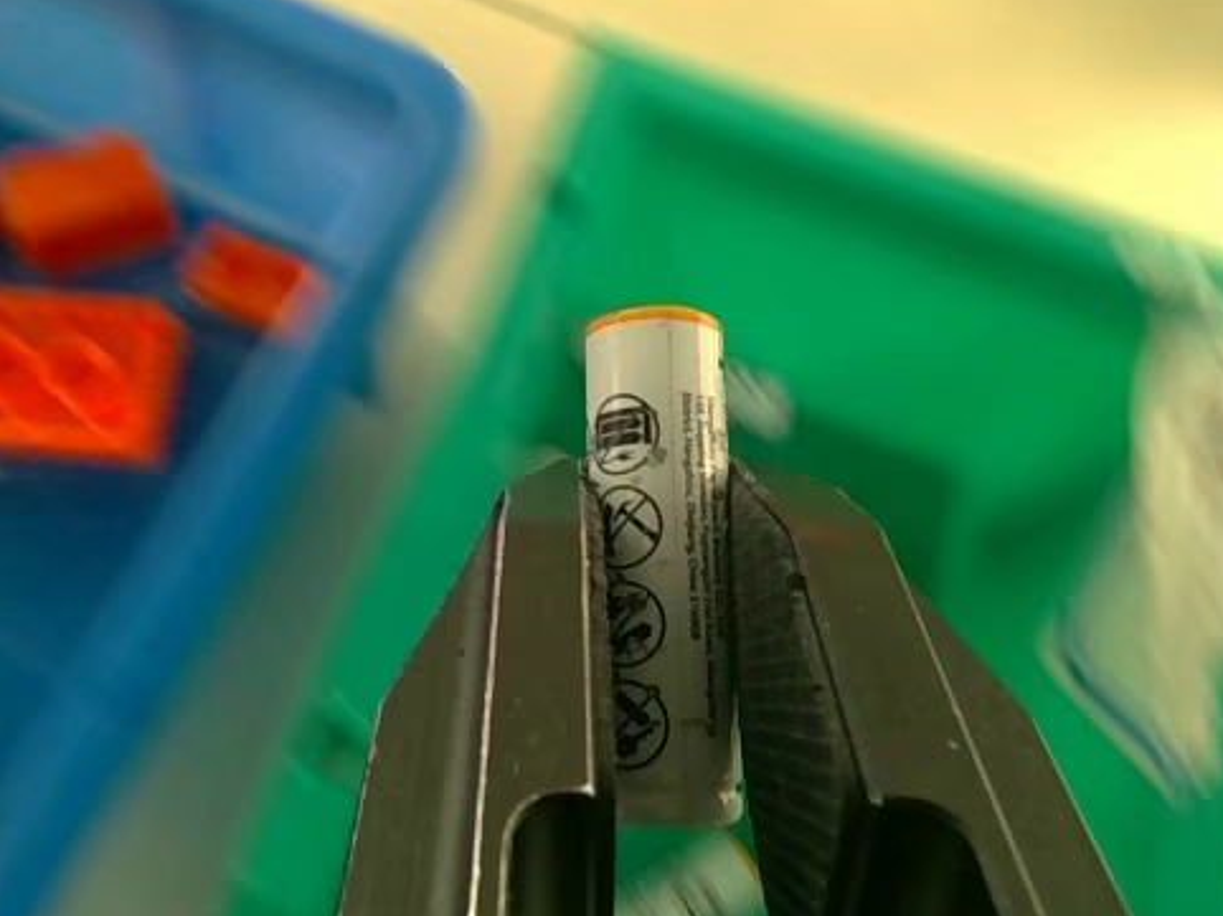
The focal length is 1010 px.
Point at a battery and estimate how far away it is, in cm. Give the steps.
Location: (653, 562)
Edge pixels: (652, 308), (671, 825)
Span in pixels = sqrt((671 - 652)^2 + (825 - 308)^2) = 517 px
True span: about 4.7 cm
Depth = focal length * true span / span in pixels = 1010 * 4.7 / 517 = 9.2 cm
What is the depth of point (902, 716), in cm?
6.0
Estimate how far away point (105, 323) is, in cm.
19.3
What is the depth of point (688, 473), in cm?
9.1
